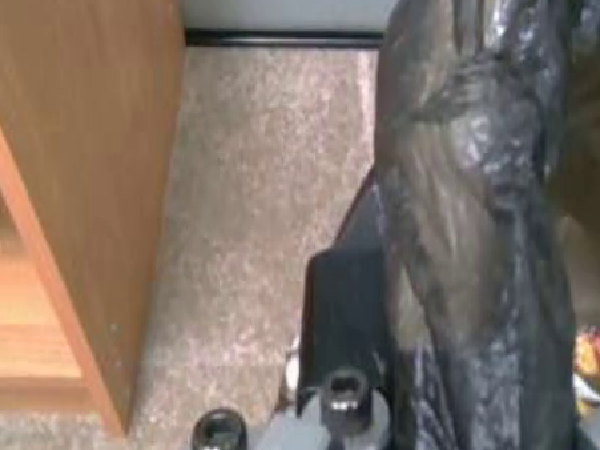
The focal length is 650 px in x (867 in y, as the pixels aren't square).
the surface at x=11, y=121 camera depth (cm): 33.1
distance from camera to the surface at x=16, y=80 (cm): 33.5
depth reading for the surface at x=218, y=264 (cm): 58.5
